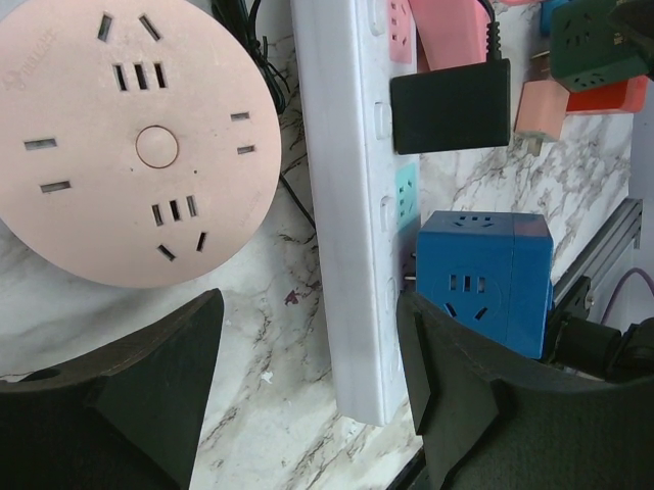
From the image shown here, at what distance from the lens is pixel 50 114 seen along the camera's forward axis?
0.12 meters

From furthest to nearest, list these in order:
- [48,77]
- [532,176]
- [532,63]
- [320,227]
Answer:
[532,176]
[532,63]
[320,227]
[48,77]

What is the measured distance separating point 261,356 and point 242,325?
2.4 cm

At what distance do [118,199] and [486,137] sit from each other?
145 mm

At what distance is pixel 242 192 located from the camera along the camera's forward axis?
0.16 metres

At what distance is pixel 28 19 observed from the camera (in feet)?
0.36

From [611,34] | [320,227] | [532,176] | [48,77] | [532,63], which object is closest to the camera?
[48,77]

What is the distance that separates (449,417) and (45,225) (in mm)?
126

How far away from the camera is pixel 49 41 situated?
11.2 cm

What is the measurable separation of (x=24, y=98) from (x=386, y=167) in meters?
0.13

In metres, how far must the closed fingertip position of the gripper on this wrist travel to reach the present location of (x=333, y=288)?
0.05

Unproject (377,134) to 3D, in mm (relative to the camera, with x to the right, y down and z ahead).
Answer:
(20, -50, 172)

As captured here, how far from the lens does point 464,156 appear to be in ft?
1.00

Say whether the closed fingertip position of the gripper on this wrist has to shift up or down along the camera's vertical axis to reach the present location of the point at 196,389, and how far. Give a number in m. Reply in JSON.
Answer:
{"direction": "down", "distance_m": 0.023}

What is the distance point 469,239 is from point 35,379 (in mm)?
162

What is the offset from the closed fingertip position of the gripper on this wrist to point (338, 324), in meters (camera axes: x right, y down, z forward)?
(0.011, 0.018, 0.050)

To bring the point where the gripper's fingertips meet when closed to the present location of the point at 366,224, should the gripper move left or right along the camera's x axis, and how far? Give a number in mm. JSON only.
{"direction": "right", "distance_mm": 23}

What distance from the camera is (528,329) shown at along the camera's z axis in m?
0.18

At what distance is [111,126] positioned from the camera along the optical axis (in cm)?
12.7

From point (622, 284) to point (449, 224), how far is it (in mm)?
659

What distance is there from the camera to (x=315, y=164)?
17.8 cm

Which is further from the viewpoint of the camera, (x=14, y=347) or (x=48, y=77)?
(x=14, y=347)

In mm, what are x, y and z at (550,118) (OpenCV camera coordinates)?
(184, -110, 332)

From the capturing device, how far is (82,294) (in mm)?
156

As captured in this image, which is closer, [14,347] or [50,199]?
[50,199]

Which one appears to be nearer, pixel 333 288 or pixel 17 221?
pixel 17 221

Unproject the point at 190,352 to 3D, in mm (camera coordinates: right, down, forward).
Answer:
(-39, 29, 112)
